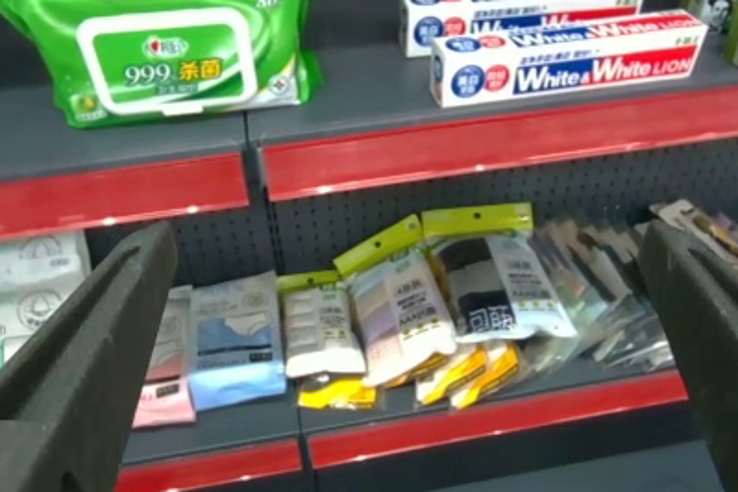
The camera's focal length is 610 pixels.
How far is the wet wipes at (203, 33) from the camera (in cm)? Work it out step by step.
Real span ≈ 18.1 cm
Opposite edges: (38, 49), (302, 25)
Span in pixels = √((302 − 38)² + (49 − 25)²) = 265 px
Depth = focal length × real span ÷ span in pixels = 610 × 18.1 ÷ 265 = 41.7 cm
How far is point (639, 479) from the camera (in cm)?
101.8
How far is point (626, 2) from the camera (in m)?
0.516
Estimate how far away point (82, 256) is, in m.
0.775
